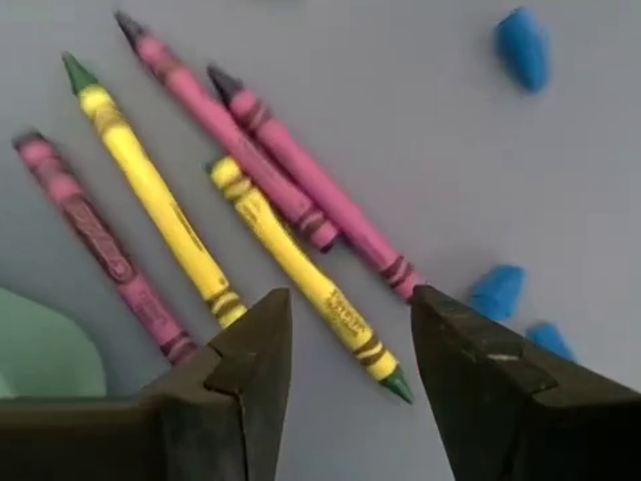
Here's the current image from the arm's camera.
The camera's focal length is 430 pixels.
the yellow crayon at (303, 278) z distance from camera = 124mm
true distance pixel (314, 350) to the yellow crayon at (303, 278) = 23mm
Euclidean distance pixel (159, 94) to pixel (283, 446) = 109mm
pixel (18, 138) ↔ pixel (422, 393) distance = 139mm
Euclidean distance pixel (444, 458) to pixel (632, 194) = 105mm
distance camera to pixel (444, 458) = 135mm
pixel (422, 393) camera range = 135mm
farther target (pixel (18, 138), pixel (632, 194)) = pixel (632, 194)
